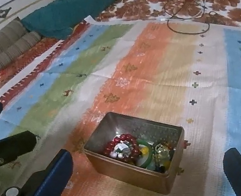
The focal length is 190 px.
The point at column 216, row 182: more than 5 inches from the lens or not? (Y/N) Y
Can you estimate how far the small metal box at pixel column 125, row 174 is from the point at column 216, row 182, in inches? 6 inches
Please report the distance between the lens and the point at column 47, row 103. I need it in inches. 20 inches
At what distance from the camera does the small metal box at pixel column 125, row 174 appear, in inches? 11 inches
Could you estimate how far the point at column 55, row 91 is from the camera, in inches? 21 inches
